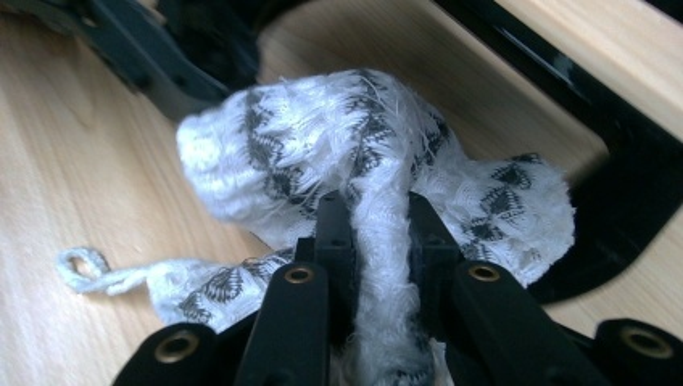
What's the range from the camera to the surface at (x=606, y=209) in centimetres?
Answer: 17.2 cm
What's the range from the camera to the surface at (x=360, y=351) in centimetres?
Answer: 7.2 cm
What's the range from the camera to the surface at (x=234, y=198) in centimetres?
Answer: 9.1 cm
What's the range from the camera to the surface at (x=416, y=205) in centimetres?
Answer: 9.1 cm
